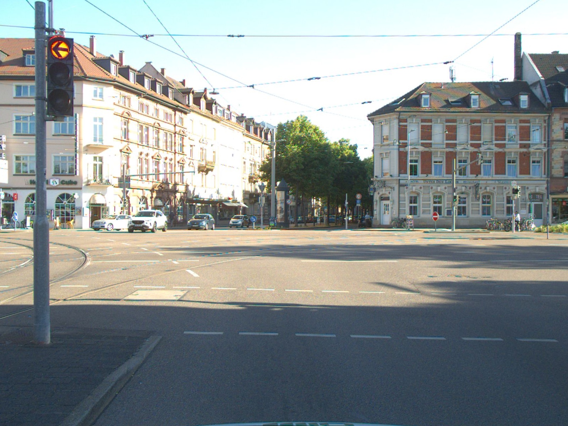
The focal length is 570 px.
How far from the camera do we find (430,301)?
978cm

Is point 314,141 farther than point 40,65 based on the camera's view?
Yes

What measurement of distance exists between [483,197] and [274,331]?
55.6 metres

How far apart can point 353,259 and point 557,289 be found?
676cm

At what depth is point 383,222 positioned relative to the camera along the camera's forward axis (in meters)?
59.6

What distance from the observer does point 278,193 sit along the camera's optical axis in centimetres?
6528

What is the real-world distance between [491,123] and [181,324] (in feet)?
186

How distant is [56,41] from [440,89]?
60.1 meters

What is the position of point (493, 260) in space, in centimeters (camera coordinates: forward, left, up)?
(1753, -639, -138)

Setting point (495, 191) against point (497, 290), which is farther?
point (495, 191)

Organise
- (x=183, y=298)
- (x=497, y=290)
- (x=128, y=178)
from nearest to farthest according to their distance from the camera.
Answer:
(x=183, y=298) < (x=497, y=290) < (x=128, y=178)

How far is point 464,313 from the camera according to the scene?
8829 millimetres

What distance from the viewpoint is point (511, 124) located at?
58.5 m

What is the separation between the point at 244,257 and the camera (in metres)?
17.5

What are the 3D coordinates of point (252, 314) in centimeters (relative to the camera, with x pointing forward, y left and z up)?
(825, 45, -139)

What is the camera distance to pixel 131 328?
706 cm

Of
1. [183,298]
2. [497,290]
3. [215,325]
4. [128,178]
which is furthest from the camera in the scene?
[128,178]

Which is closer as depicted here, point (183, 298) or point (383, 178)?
point (183, 298)

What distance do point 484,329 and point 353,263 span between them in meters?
8.74

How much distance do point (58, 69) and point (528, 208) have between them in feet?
194

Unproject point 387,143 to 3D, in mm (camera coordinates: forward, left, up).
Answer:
(58573, -10596, 6718)

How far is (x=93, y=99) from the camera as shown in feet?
188

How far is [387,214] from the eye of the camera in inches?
2328
